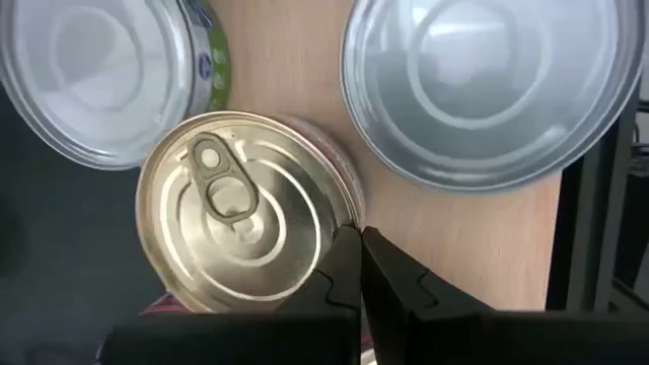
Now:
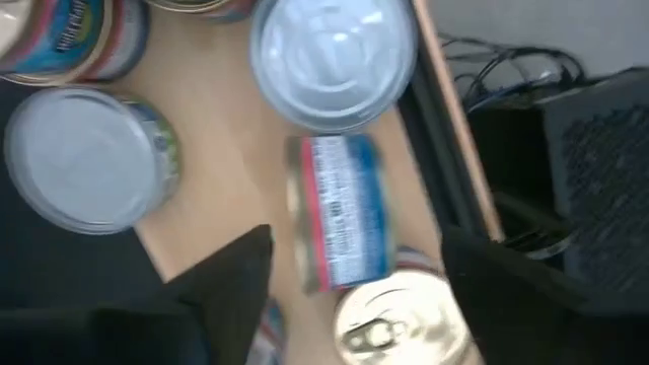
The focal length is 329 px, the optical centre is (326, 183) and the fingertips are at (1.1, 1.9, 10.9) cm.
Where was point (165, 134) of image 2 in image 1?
[216, 54]
